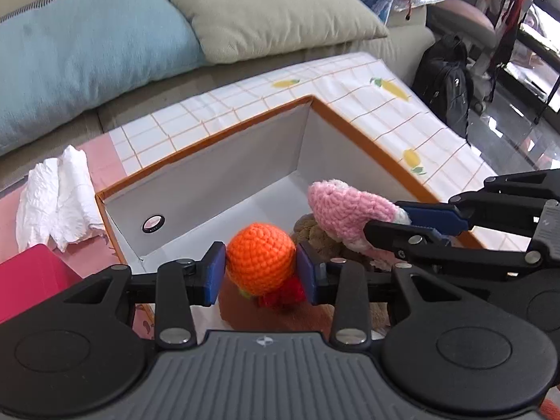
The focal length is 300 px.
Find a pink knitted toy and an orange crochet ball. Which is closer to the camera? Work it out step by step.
Pink knitted toy: pixel (341, 209), depth ~ 18.4 cm
Orange crochet ball: pixel (261, 254), depth ~ 14.2 cm
Compare the depths: 14.2 < 18.4
Answer: orange crochet ball
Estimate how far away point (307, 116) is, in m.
0.30
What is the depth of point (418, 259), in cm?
12.2
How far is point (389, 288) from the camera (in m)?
0.09
